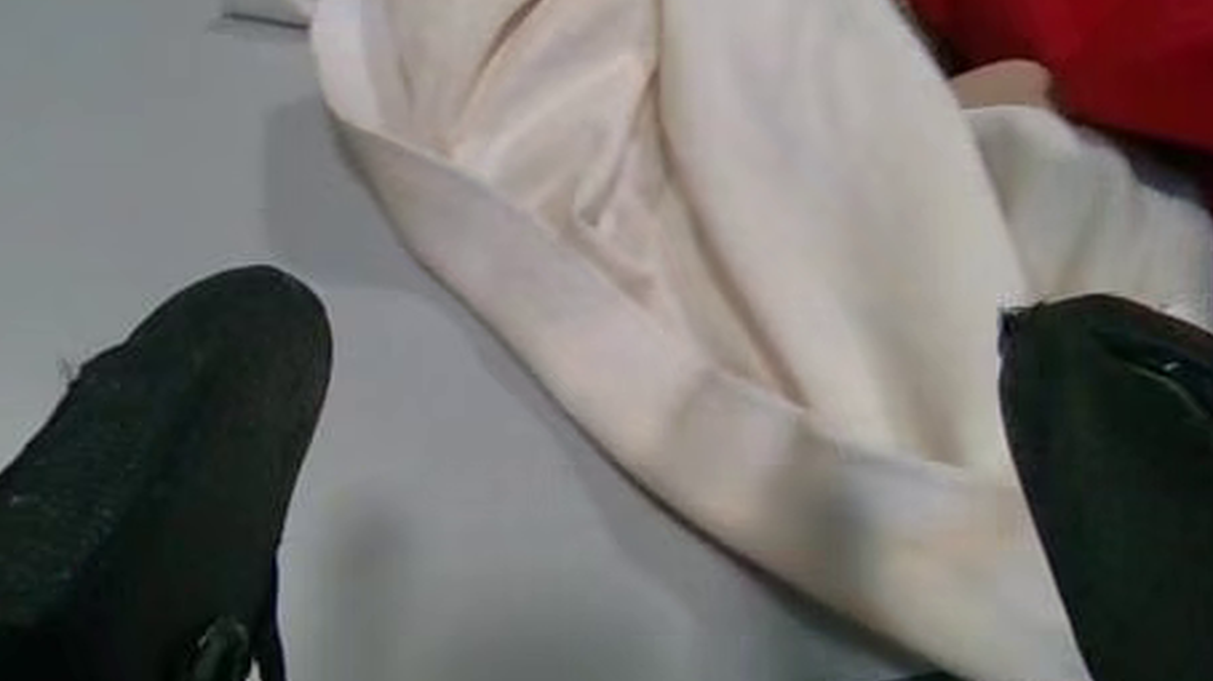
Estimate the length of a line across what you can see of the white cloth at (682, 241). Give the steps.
Physical size ≈ 12.1 cm
Edge pixels: (536, 372), (913, 36)
Size in pixels = √((913 − 536)² + (372 − 36)²) = 505 px
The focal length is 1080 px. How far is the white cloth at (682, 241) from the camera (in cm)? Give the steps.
Distance = focal length × physical size ÷ size in pixels = 1080 × 12.1 ÷ 505 = 25.9 cm
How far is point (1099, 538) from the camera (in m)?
0.083
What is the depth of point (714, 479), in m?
0.202
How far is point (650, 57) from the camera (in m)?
0.285
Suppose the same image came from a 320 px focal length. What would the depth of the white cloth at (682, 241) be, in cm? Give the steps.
Distance = focal length × physical size ÷ size in pixels = 320 × 12.1 ÷ 505 = 7.7 cm
